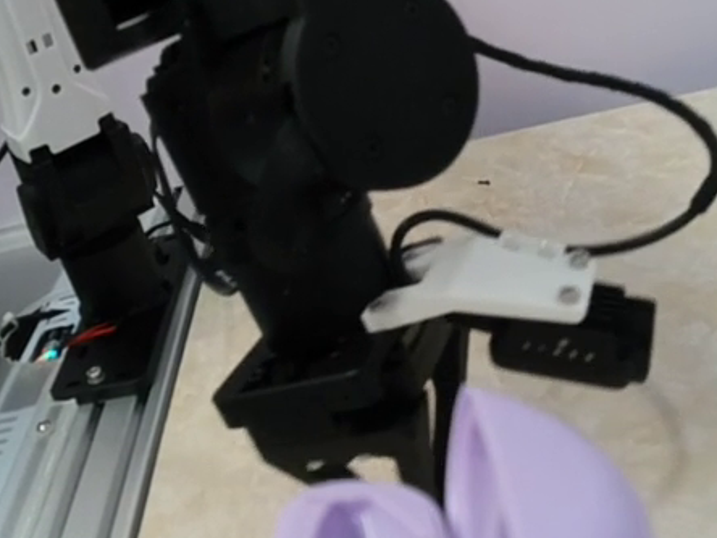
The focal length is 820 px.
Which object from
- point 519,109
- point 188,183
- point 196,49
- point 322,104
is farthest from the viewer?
point 519,109

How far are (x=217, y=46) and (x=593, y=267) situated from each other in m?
0.144

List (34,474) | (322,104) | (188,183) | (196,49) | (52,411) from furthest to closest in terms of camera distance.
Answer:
(52,411) > (34,474) > (188,183) > (196,49) > (322,104)

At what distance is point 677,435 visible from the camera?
37.3cm

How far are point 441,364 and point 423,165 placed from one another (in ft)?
0.418

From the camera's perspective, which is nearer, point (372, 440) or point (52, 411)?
point (372, 440)

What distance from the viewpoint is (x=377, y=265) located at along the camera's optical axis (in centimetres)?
28.6

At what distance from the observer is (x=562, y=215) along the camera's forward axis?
0.568 metres

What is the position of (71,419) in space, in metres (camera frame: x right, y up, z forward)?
(-0.178, -0.094, 0.494)

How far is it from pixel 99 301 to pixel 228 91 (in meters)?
0.369

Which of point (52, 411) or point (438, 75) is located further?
point (52, 411)

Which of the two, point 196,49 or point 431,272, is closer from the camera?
point 196,49

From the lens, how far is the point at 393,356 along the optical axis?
27.6 cm

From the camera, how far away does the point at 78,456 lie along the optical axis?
463 millimetres

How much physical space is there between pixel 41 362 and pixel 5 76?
208mm

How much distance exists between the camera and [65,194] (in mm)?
499

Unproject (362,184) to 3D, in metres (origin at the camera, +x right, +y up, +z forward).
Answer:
(0.001, 0.021, 0.202)

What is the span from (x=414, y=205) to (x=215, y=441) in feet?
0.870

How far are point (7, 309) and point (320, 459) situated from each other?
0.450 m

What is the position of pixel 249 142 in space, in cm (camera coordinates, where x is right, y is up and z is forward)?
(-3.0, 3.5, 22.5)

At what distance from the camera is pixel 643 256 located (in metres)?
0.504

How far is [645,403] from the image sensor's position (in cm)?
39.6

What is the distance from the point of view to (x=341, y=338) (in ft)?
0.930
